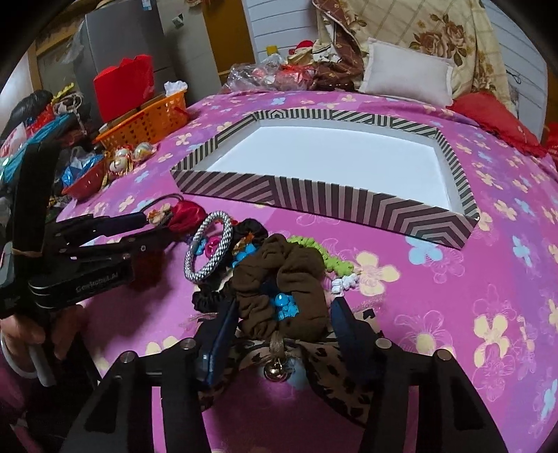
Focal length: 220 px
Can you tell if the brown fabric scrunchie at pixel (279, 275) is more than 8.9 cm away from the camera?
yes
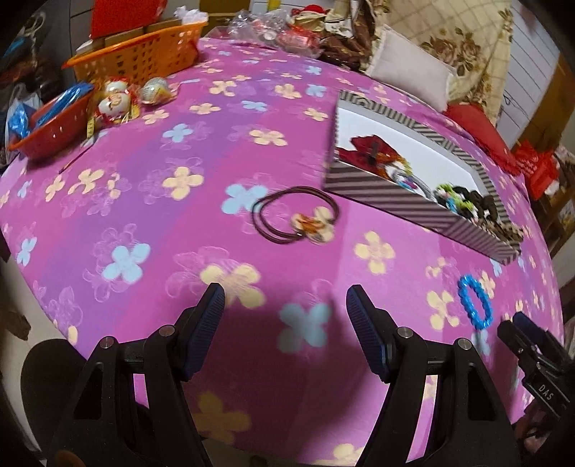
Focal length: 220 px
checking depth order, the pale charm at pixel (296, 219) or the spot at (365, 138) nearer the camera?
the pale charm at pixel (296, 219)
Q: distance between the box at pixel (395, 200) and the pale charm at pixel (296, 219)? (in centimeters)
10.0 cm
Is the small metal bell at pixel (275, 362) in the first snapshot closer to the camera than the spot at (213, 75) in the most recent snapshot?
yes
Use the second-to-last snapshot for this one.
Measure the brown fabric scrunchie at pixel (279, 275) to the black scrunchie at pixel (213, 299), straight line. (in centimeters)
5.7 cm
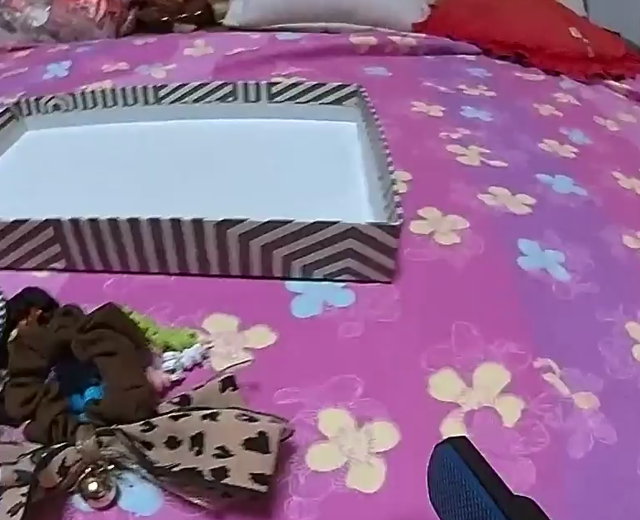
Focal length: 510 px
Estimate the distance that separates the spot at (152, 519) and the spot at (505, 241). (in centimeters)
26.0 cm
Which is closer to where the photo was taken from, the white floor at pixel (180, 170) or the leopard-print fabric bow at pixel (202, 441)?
the leopard-print fabric bow
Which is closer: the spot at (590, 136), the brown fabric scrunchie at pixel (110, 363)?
the brown fabric scrunchie at pixel (110, 363)
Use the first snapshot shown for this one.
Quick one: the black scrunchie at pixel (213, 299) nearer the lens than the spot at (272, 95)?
yes
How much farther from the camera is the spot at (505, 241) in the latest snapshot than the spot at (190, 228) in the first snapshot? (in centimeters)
12.6 cm
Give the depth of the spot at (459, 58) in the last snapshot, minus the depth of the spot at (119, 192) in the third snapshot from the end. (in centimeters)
36.9 cm
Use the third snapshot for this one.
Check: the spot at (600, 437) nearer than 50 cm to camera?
yes
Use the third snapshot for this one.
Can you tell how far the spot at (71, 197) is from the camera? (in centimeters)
33.2 cm
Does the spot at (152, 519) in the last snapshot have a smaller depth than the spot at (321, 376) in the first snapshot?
no
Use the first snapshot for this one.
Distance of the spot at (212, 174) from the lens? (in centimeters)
20.5 cm
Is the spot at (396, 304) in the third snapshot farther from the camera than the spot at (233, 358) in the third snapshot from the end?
yes
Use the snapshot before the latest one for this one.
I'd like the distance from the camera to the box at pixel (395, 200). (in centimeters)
19.1 cm
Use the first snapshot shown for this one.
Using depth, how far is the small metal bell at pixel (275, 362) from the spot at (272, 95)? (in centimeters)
81.7 cm
